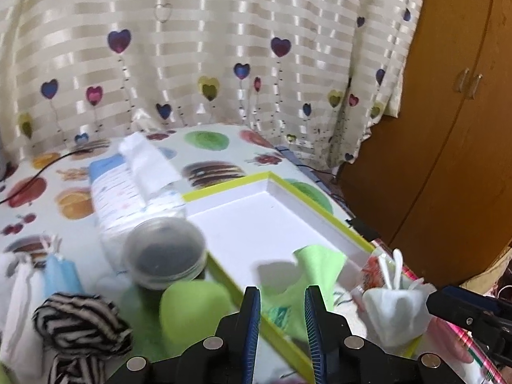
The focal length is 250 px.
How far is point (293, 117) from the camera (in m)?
0.812
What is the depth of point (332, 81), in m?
0.783
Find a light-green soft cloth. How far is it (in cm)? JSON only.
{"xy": [318, 263], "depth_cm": 17.9}
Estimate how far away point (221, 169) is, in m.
0.400
